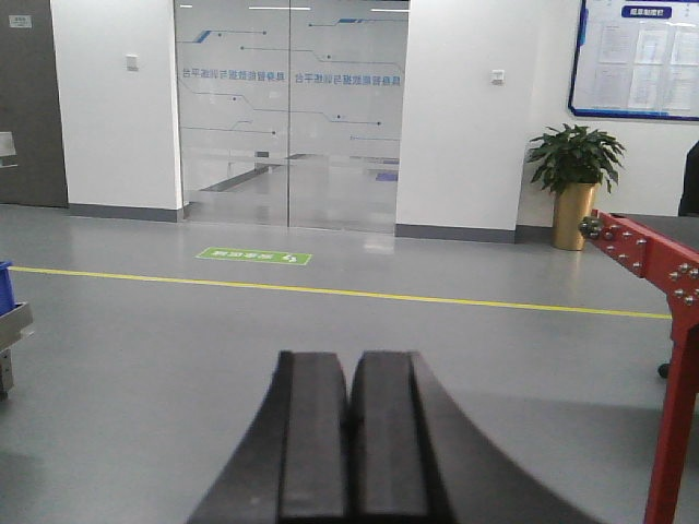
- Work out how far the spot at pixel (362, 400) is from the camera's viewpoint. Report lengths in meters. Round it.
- approximately 0.1 m
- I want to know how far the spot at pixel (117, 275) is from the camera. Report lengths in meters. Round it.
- approximately 3.1 m
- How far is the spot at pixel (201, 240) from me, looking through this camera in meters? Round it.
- approximately 3.9 m
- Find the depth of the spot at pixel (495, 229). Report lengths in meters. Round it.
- approximately 4.2 m
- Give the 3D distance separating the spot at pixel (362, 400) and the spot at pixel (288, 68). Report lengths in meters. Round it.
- approximately 4.3 m
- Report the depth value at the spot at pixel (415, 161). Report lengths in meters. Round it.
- approximately 4.1 m
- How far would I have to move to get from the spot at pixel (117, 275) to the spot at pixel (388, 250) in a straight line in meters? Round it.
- approximately 1.8 m
